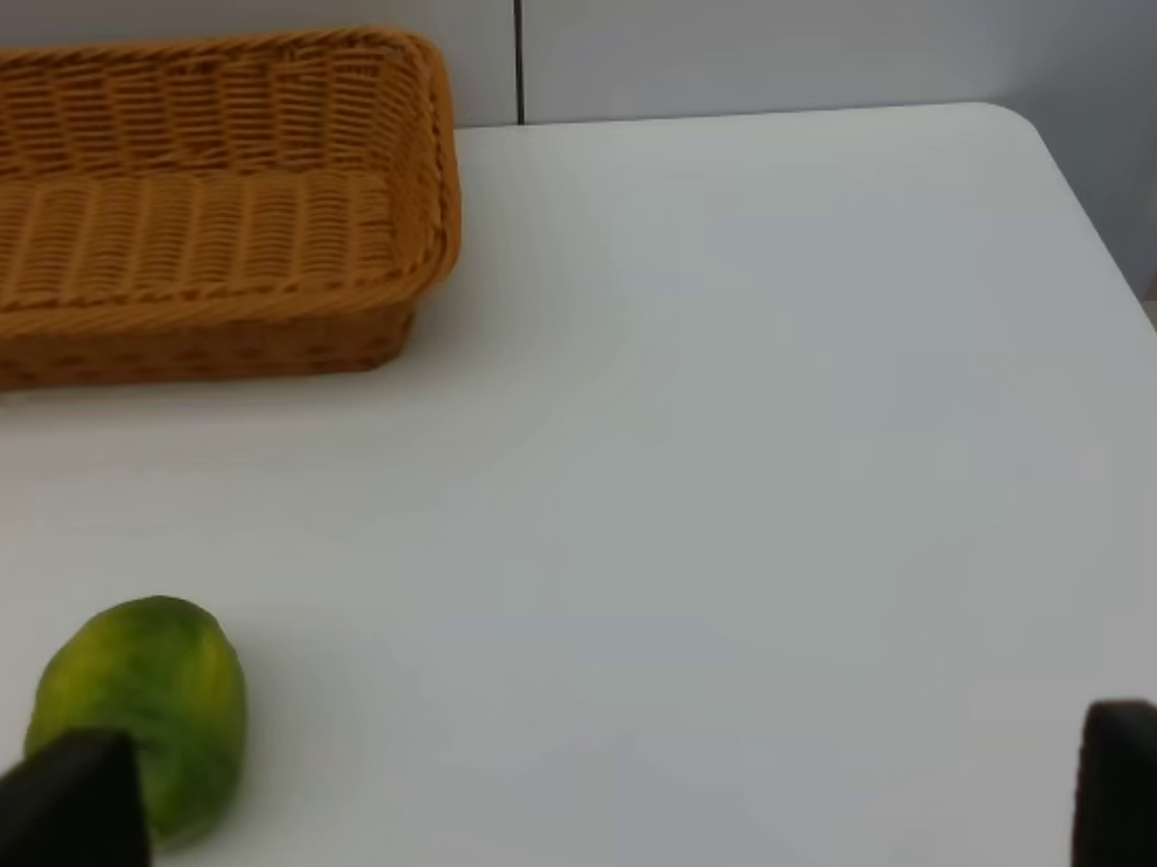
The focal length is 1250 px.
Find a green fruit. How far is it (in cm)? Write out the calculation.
Pixel: (149, 669)
Endpoints: (65, 646), (239, 770)
Apparent span = sqrt((239 - 65)**2 + (770 - 646)**2) = 214 px
Actual span ~ 6.4 cm
Distance from the camera = focal length * actual span / apparent span = 1250 * 6.4 / 214 = 37.4 cm
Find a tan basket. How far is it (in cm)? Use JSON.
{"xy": [220, 207], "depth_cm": 60.5}
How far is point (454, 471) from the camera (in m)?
0.505
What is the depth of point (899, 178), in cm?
64.6
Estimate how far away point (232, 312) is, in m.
0.475
